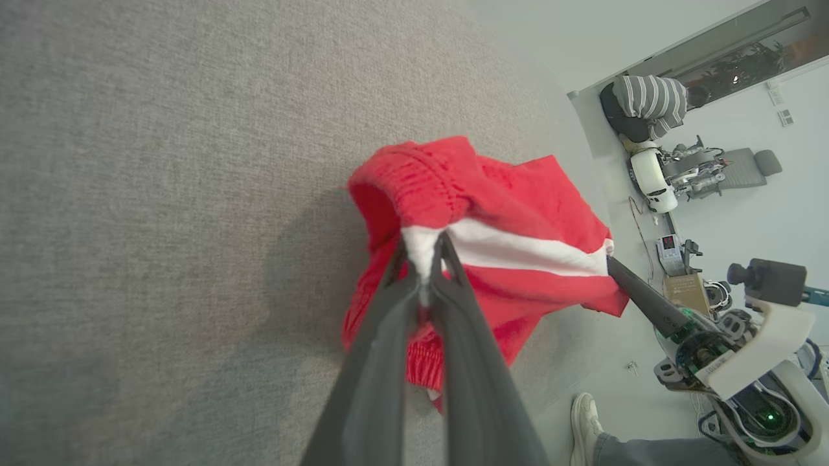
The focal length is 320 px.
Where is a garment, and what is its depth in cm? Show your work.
Position in the image: (651, 96)
Edges: (622, 107), (686, 107)
Apparent size = 686 - 622 = 64 px
True size ≈ 44.1 cm
Depth = focal length × true size / apparent size = 320 × 44.1 / 64 = 220.5 cm
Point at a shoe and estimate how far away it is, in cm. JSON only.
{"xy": [585, 415], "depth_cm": 90.9}
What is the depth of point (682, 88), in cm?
210.1
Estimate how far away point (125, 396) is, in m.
0.094
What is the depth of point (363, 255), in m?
0.163
